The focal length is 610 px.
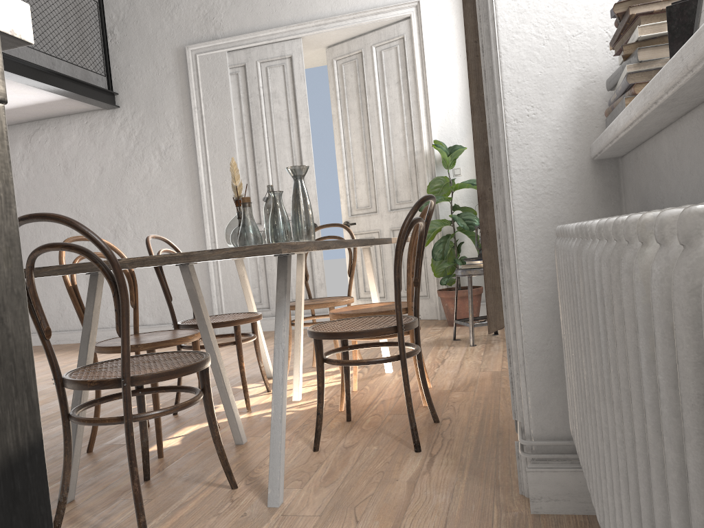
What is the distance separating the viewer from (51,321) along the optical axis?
22.2 feet

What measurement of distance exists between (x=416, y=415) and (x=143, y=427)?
3.73 ft

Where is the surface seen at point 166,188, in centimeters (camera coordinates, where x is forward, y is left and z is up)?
(632, 192, 84)

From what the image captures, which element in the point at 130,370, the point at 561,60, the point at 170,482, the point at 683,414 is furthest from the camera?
the point at 170,482

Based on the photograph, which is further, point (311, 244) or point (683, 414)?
point (311, 244)

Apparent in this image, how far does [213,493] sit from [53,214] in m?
1.01

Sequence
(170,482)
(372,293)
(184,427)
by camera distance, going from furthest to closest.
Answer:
1. (372,293)
2. (184,427)
3. (170,482)

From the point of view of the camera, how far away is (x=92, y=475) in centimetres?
226

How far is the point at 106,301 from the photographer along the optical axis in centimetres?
659

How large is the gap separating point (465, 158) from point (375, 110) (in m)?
1.04

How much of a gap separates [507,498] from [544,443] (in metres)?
0.24

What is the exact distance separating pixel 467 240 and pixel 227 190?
2441 millimetres

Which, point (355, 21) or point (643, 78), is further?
point (355, 21)

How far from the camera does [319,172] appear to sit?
1872 inches

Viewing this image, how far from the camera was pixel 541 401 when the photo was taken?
5.29 ft

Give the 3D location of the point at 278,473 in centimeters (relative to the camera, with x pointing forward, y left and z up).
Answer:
(184, 22, -62)

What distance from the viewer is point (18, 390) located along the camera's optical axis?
1.33 ft

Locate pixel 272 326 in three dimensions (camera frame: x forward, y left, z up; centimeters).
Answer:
(609, 79, -57)

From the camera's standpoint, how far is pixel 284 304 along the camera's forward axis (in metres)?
2.01

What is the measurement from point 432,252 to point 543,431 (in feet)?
11.7

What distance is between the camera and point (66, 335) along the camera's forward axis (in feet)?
22.0

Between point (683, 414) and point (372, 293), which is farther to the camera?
point (372, 293)

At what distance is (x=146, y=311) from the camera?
255 inches
